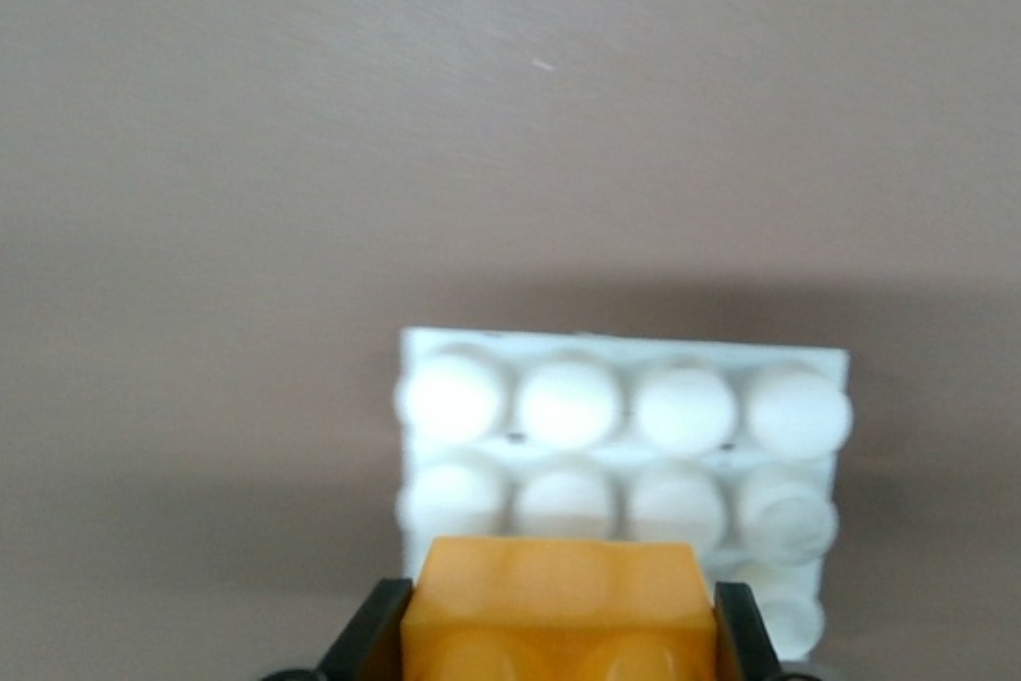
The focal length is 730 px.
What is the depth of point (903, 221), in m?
0.210
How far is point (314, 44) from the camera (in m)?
0.199
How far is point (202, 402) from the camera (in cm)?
22.1
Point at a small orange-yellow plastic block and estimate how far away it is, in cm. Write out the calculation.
Pixel: (552, 649)
Opposite edges: (404, 660), (712, 660)
Apparent size = 712 − 404 = 308 px
Real size ≈ 5.9 cm
Distance from the camera = focal length × real size ÷ apparent size = 730 × 5.9 ÷ 308 = 14.0 cm
